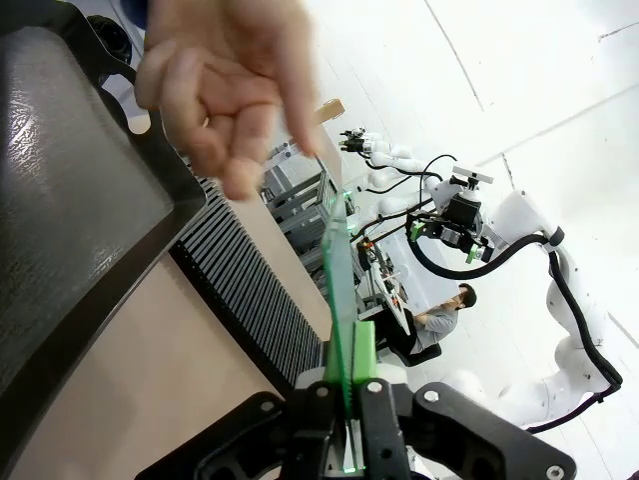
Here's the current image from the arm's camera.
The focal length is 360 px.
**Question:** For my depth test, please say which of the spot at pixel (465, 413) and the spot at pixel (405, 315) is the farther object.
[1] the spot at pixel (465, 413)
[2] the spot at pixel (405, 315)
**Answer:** 2

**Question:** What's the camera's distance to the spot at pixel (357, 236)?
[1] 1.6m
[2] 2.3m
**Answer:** 2

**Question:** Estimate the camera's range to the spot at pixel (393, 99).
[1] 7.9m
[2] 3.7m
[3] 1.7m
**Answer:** 2

